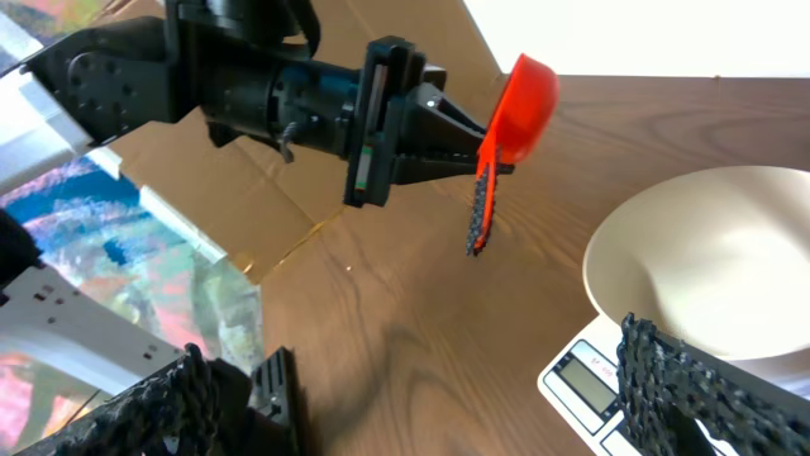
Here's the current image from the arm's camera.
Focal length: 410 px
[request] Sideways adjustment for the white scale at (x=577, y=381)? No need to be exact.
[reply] Just about 6 inches right.
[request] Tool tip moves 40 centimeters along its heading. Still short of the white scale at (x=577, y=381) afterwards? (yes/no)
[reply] no
